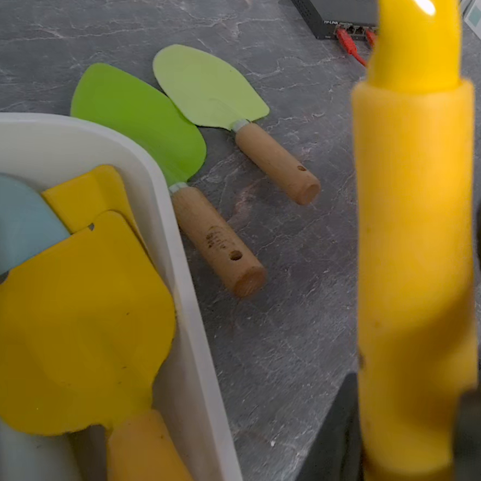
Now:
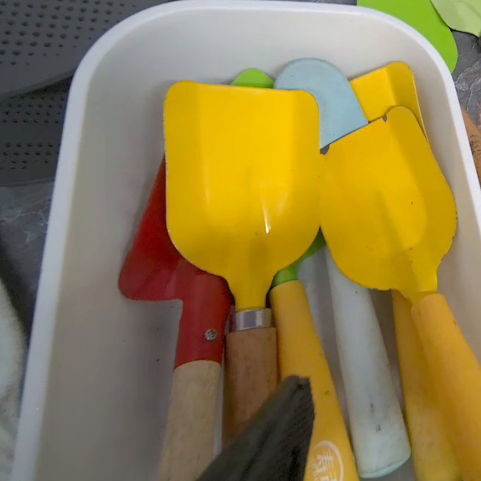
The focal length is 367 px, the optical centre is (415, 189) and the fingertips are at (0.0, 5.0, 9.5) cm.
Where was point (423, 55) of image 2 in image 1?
[130, 156]
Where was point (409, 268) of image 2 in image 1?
[117, 391]
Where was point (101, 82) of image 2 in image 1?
out of view
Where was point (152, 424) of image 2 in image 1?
out of view
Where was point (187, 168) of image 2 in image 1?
out of view
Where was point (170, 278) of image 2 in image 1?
out of view
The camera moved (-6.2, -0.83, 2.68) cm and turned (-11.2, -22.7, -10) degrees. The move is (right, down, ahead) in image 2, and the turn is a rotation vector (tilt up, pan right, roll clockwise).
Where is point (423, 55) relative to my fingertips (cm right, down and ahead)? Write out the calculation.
In image 1: (130, 156)
Lens distortion: small
With the camera's turn undone = (130, 156) rotated by (11.2, 22.7, 10) degrees = (322, 63)
Shift in x = 322 - 423 = -101 px
Pixels from centre = 322 - 415 = -93 px
Depth = (focal length · move right - pixels from centre · move ahead) / shift = (367 · (-6.2) - (-93) · 2.68) / (-101) = (-2275.4 - (-249.24)) / (-101) = -2026.16 / (-101) = 20.1 cm
Right of the camera ≈ 0.5 cm
Down from the camera ≈ -6.9 cm
From the fingertips = (right, down, depth) - fingertips = (0.5, -6.9, 20.1) - (0.0, 5.0, 9.5) = (0.5, -11.9, 10.6) cm
Between the fingers? no
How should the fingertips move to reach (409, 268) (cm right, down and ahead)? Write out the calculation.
In image 1: (117, 391)
Lens distortion: small
With the camera's turn undone = (117, 391) rotated by (11.2, 22.7, 10) degrees = (301, 247)
Shift in x = 301 - 409 = -108 px
Pixels from centre = 301 - 415 = -114 px
Depth = (focal length · move right - pixels from centre · move ahead) / shift = (367 · (-6.2) - (-114) · 2.68) / (-108) = (-2275.4 - (-305.52)) / (-108) = -1969.88 / (-108) = 18.2 cm
Right of the camera ≈ -0.3 cm
Down from the camera ≈ 3.6 cm
From the fingertips = (right, down, depth) - fingertips = (-0.3, 3.6, 18.2) - (0.0, 5.0, 9.5) = (-0.3, -1.4, 8.7) cm
Between the fingers? no
